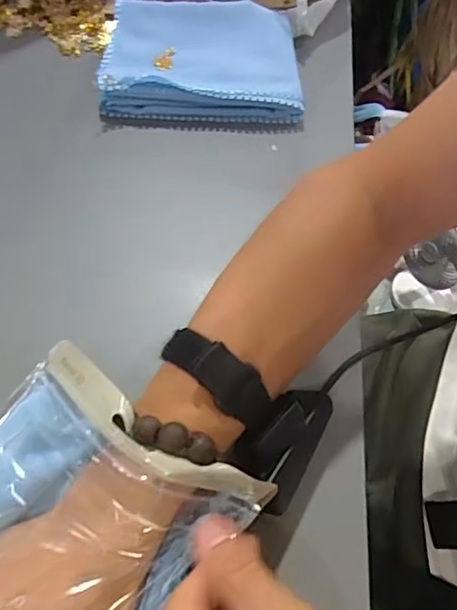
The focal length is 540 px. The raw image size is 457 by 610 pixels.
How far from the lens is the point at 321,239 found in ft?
0.936

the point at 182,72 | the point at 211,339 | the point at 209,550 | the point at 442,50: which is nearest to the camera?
the point at 209,550

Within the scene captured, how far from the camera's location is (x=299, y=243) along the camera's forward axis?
0.288 metres

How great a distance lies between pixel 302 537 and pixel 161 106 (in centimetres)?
38.2

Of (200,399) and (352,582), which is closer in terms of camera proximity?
(200,399)

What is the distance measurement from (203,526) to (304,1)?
0.517 meters

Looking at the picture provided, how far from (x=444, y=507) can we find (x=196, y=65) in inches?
17.84

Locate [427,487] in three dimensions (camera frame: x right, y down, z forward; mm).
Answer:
(160, 144, 439)

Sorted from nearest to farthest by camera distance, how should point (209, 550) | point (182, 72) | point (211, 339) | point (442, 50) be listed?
point (209, 550) < point (211, 339) < point (182, 72) < point (442, 50)

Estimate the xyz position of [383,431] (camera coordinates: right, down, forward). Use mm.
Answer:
(147, 117, 513)

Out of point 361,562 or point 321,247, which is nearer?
point 321,247

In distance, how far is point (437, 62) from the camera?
1.284m

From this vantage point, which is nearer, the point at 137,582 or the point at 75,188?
the point at 137,582

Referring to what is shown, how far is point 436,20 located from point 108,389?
125.0cm

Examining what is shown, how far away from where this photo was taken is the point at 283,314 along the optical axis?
28.9cm

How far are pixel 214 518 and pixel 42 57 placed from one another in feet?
1.571

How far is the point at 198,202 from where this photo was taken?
0.558 m

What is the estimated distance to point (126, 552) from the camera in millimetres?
271

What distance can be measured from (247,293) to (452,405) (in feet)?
0.857

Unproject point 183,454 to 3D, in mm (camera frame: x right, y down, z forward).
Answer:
(-20, 71, 273)

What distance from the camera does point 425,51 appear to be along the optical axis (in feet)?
4.047

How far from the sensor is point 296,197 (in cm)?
31.6

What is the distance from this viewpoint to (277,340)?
29.2 centimetres
